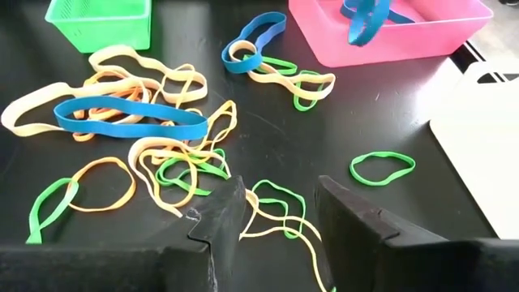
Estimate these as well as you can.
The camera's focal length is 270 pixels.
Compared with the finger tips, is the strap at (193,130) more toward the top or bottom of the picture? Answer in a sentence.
The strap at (193,130) is nearer the top of the picture than the finger tips.
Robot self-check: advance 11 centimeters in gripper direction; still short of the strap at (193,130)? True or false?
True.
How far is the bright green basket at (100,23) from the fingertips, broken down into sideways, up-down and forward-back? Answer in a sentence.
Expressed in the hand's own frame, the displacement to the bright green basket at (100,23) is 20.0 centimeters left, 8.0 centimeters up and 24.7 centimeters forward.
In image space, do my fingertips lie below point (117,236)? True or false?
False.
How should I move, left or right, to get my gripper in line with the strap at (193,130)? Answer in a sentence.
Aligning the TCP with the strap at (193,130) requires a shift to the left.
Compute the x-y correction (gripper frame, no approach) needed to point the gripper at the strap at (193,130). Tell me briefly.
It's 7.6 centimeters left and 2.6 centimeters down.
